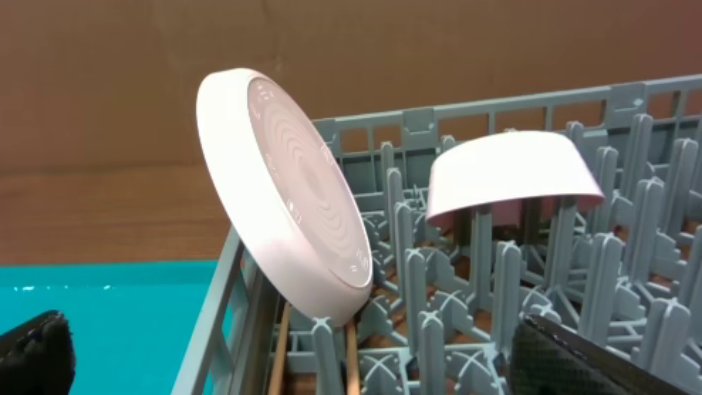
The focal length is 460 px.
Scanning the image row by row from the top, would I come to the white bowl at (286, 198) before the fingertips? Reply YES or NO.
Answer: YES
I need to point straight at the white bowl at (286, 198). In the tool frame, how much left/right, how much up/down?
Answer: left by 3 millimetres / down by 44 millimetres
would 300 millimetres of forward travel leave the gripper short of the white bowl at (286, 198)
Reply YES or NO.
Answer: NO
